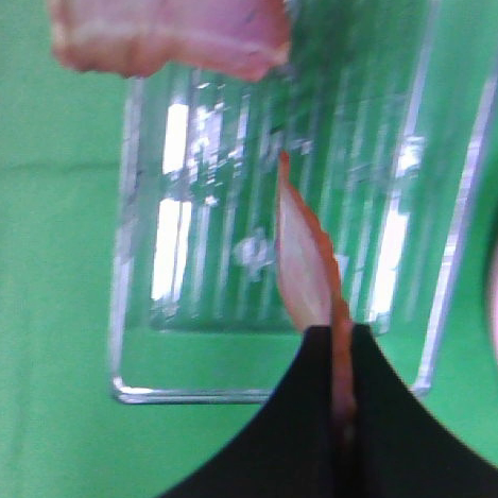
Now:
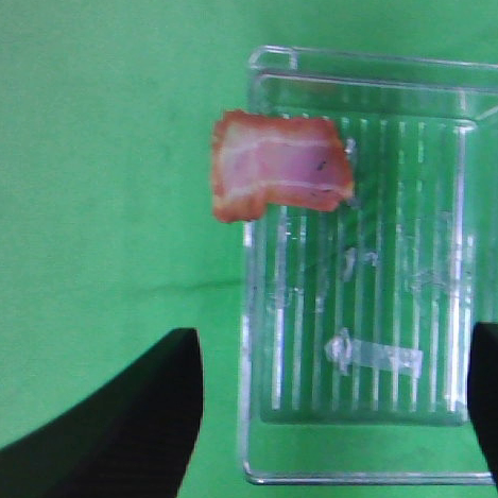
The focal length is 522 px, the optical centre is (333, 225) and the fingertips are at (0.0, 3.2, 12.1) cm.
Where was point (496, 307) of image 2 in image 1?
[437, 212]
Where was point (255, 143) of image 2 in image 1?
out of view
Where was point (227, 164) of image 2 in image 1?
out of view
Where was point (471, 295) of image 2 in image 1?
[412, 197]
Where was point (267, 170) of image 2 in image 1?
[171, 13]
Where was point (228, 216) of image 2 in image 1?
[81, 60]
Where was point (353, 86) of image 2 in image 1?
out of view
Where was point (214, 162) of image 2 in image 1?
out of view
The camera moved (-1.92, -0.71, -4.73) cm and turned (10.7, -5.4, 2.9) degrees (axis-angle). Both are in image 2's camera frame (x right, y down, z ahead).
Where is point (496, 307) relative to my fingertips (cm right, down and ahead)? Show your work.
Match in image 1: (437, 212)
Lens distortion: small, but the point shifts too little to triangulate reliably
Depth ~ 28.7 cm
Right of the camera = (x - centre x) * depth / focal length = (496 - 333) * 28.7 / 522 = 9.0 cm
Down from the camera = (y - centre y) * depth / focal length = (307 - 225) * 28.7 / 522 = 4.5 cm
Offset = (right, down, depth) - fingertips = (9.0, 4.5, 28.7) - (0.0, 3.2, 12.1) = (9.0, 1.3, 16.6) cm
Between the fingers? no
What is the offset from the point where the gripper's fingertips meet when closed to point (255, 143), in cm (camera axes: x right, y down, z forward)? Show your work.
Match in image 1: out of view, so can't triangulate
Depth ~ 22.7 cm
Right of the camera = (x - centre x) * depth / focal length = (255 - 333) * 22.7 / 522 = -3.4 cm
Down from the camera = (y - centre y) * depth / focal length = (143 - 225) * 22.7 / 522 = -3.6 cm
Offset = (right, down, depth) - fingertips = (-3.4, -3.6, 22.7) - (0.0, 3.2, 12.1) = (-3.4, -6.8, 10.6) cm
Between the fingers? no
